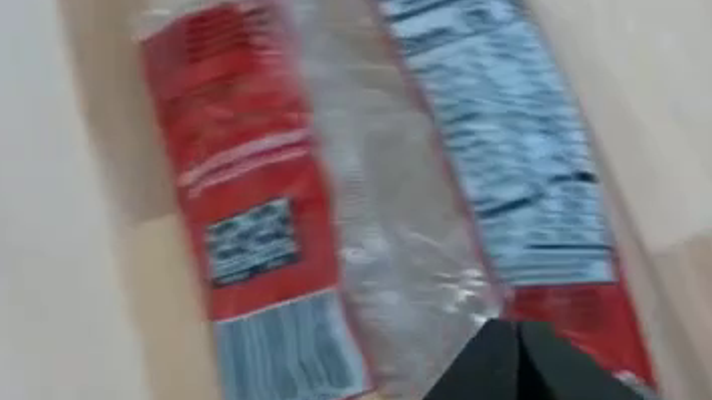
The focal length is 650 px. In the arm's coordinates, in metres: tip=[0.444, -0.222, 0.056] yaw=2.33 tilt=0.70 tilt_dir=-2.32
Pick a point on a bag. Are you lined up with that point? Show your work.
Bag: at (401, 372)
Where the gripper would land if it went straight down: (506, 381)
Error right in the picture ≈ -0.025 m
Error up in the picture ≈ 0.001 m
Picture right, in the arm's axes = (cos(yaw), sin(yaw)) = (cos(2.33), sin(2.33)) = (-0.688, 0.725)
Picture up, in the arm's axes = (-sin(yaw), cos(yaw)) = (-0.725, -0.688)
Move = error right × picture right + error up × picture up = -0.025 × (-0.688, 0.725) + 0.001 × (-0.725, -0.688) = (0.016, -0.019) m
New position = tip + move = (0.444, -0.222) + (0.016, -0.019) = (0.460, -0.241) m
Distance to move = √(0.016² + (-0.019)²) = 0.025 m
Lined up (within 0.02 m)? 0.025 ≥ 0.02, so no
